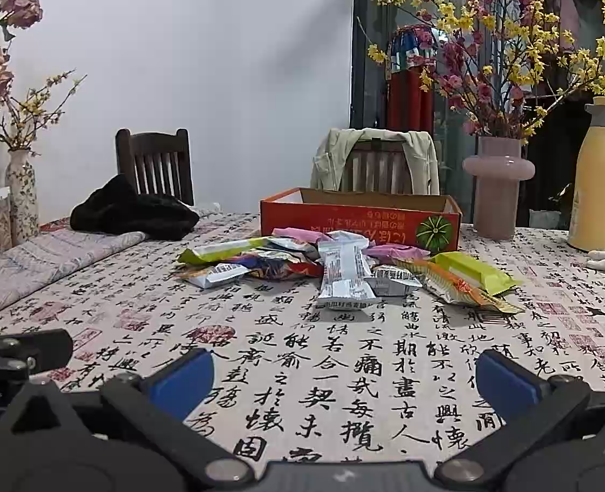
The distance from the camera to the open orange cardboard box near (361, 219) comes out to 616 mm.
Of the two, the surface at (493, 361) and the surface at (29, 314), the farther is the surface at (29, 314).
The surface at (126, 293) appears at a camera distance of 445 mm.
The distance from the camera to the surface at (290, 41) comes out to 2006 mm.
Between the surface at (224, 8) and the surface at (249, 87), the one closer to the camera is the surface at (224, 8).
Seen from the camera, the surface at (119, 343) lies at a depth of 329 mm.
